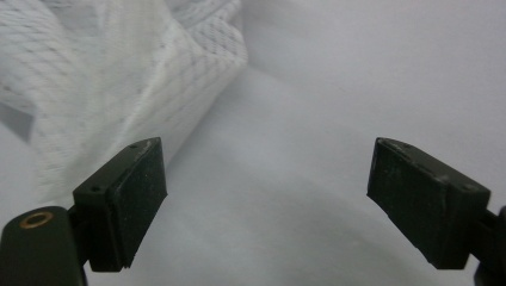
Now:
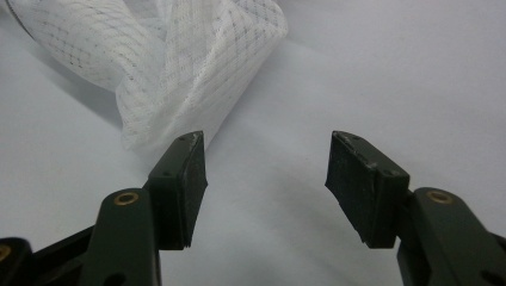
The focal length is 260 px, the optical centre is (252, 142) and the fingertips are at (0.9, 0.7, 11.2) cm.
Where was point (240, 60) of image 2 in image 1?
[186, 95]
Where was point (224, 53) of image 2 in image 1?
[165, 88]
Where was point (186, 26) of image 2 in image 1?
[117, 58]
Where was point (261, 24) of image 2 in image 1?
[215, 54]
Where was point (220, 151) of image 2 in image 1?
[177, 179]
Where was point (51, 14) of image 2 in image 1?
out of view
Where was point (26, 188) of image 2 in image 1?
out of view
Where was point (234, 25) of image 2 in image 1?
[179, 56]
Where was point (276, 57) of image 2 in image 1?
[236, 88]
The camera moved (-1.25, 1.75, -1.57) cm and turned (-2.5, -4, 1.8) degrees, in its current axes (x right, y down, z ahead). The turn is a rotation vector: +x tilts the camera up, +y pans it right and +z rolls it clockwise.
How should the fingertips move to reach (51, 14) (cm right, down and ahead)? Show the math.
Match in image 1: out of view, so can't triangulate
Depth ≈ 13.8 cm
Right of the camera = (x - centre x) * depth / focal length = (51 - 252) * 13.8 / 260 = -10.7 cm
Down from the camera = (y - centre y) * depth / focal length = (14 - 142) * 13.8 / 260 = -6.8 cm
Offset = (right, down, depth) - fingertips = (-10.7, -6.8, 13.8) - (0.9, 0.7, 11.2) = (-11.6, -7.5, 2.6) cm
Between the fingers? no
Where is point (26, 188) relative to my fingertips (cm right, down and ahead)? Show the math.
Match in image 1: out of view, so can't triangulate
Depth ≈ 16.1 cm
Right of the camera = (x - centre x) * depth / focal length = (26 - 252) * 16.1 / 260 = -14.0 cm
Down from the camera = (y - centre y) * depth / focal length = (188 - 142) * 16.1 / 260 = 2.8 cm
Offset = (right, down, depth) - fingertips = (-14.0, 2.8, 16.1) - (0.9, 0.7, 11.2) = (-14.9, 2.1, 4.9) cm
Between the fingers? no
